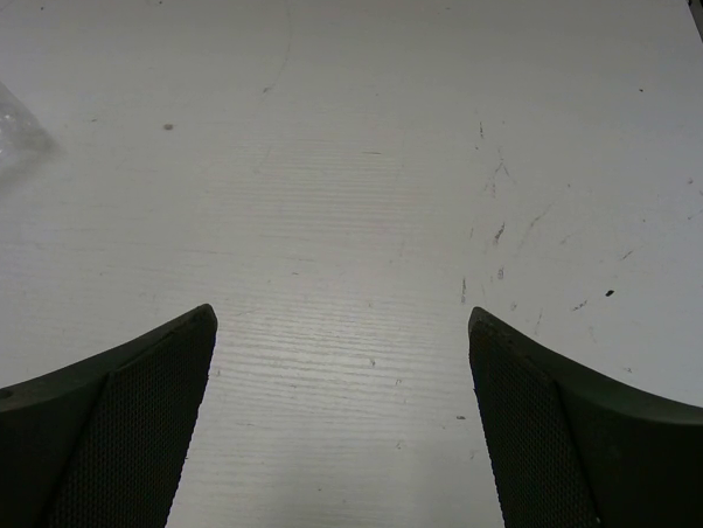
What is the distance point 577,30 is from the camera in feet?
1.15

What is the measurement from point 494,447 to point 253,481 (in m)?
0.14

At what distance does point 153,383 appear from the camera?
0.11 meters

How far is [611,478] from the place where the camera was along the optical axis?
2.43 inches

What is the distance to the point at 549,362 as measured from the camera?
0.315ft

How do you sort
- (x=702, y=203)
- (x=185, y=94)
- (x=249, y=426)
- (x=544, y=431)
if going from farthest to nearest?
(x=185, y=94), (x=702, y=203), (x=249, y=426), (x=544, y=431)

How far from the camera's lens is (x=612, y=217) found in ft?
0.90

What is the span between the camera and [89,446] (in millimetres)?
83

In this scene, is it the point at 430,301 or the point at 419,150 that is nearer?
the point at 430,301

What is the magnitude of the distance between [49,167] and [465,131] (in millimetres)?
279

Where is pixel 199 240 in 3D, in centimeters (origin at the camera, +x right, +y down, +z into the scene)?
(-9.2, -1.4, 27.7)

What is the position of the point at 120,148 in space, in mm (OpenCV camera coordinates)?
(-156, -78, 311)

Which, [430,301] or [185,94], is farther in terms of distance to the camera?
[185,94]

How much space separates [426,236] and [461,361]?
0.08 metres

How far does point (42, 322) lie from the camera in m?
0.26

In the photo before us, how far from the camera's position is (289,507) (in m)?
0.21

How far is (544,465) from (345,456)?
5.94 inches

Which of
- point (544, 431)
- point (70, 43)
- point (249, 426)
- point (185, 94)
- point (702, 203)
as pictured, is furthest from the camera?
point (70, 43)

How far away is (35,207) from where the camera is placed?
292 mm

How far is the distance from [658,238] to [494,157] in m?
0.11

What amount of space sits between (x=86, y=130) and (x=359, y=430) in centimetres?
27.4

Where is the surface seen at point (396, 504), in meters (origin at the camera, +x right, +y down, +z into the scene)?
(0.021, 0.111, 0.210)

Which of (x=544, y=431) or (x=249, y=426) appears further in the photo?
(x=249, y=426)
